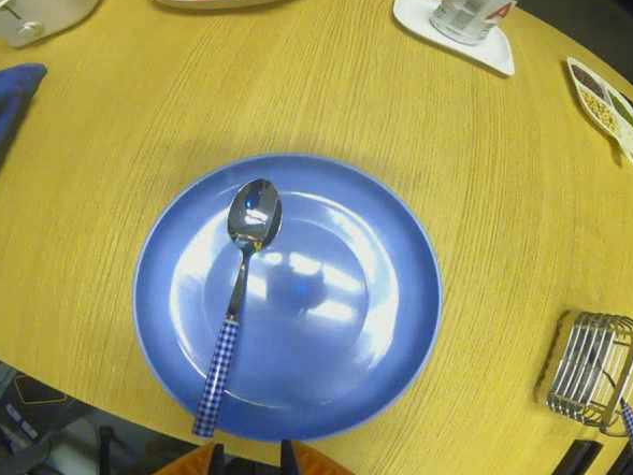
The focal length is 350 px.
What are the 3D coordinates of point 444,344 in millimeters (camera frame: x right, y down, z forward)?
(102, 89, 249)

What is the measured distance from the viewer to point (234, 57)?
0.285 m

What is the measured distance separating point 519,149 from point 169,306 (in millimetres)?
342

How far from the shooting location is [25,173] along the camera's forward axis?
25.0 centimetres

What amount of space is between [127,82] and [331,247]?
26.3 cm

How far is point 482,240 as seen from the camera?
0.267 meters

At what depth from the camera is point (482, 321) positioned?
25.6cm

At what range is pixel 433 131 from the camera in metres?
0.282

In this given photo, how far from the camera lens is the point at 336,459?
8.75 inches

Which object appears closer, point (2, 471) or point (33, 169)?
point (33, 169)

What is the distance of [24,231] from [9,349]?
0.129 meters

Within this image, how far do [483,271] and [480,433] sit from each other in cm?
16.0

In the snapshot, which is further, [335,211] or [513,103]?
[513,103]

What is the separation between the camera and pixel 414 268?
0.784ft

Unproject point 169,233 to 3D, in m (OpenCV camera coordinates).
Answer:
(-0.097, -0.006, 0.222)

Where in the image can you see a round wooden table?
(377, 102)

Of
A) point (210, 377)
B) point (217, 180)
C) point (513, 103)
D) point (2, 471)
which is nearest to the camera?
point (210, 377)

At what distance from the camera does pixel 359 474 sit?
0.728ft
